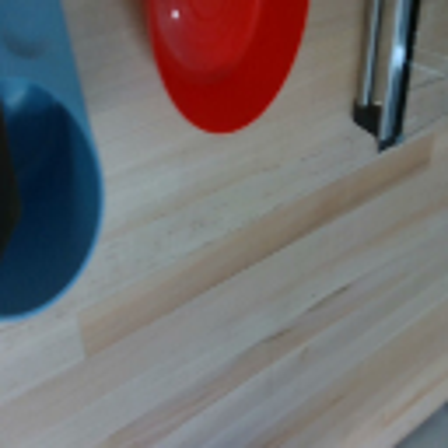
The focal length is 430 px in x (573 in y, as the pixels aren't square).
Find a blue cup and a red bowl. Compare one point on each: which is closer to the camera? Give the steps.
Blue cup: at (50, 141), depth ~ 29.3 cm
Red bowl: at (222, 64), depth ~ 32.3 cm
Compare the depths: 29.3 < 32.3
Closer to the camera: blue cup
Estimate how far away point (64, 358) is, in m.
0.355
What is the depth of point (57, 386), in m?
0.360
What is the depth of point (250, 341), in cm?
45.2
